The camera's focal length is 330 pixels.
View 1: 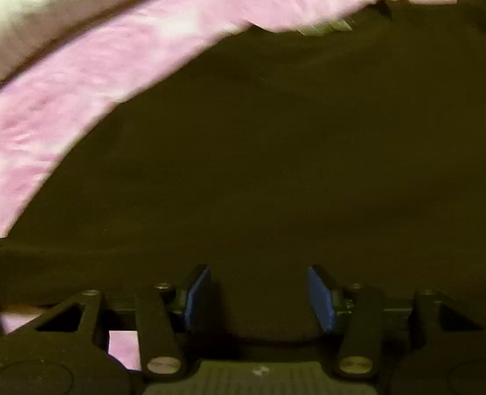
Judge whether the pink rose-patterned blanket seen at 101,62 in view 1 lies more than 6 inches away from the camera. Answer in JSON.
{"answer": true}
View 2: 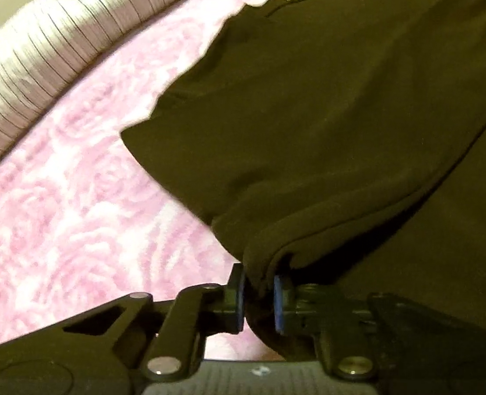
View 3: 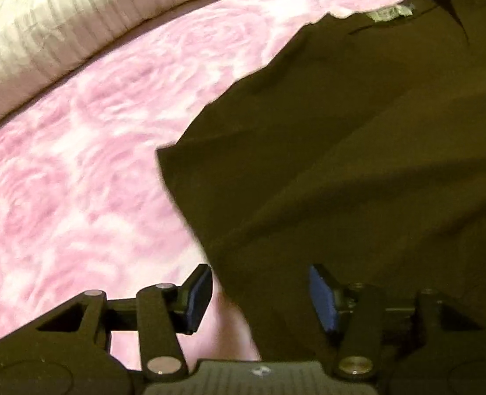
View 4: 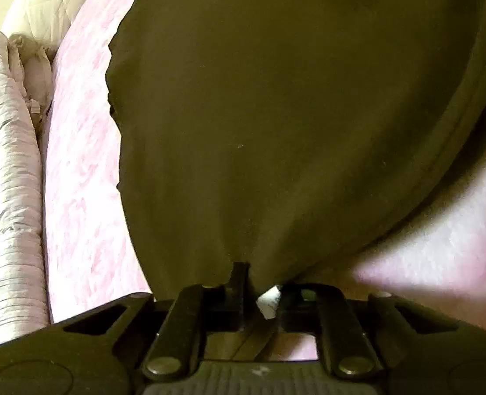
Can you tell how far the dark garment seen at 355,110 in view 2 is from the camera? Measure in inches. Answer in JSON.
{"answer_in": 7.2}
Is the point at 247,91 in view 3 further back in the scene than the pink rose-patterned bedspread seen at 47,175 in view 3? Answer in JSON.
{"answer": false}
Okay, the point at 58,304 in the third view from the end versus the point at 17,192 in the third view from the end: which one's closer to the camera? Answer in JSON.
{"answer": "point at 58,304 in the third view from the end"}
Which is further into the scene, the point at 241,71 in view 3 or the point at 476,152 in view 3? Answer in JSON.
{"answer": "point at 241,71 in view 3"}
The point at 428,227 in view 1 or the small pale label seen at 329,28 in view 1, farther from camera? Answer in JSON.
{"answer": "small pale label seen at 329,28 in view 1"}
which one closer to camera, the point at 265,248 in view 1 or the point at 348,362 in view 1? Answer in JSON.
{"answer": "point at 348,362 in view 1"}
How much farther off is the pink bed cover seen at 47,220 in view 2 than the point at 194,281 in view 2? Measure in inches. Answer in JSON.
{"answer_in": 3.3}
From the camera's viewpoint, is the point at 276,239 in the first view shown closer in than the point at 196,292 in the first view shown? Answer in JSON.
{"answer": false}
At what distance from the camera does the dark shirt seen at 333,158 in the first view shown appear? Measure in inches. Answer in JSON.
{"answer_in": 8.3}
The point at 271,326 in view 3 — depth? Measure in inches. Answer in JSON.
{"answer_in": 5.7}
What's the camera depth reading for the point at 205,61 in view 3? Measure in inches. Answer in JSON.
{"answer_in": 10.9}
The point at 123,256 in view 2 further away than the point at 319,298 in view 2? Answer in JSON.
{"answer": true}
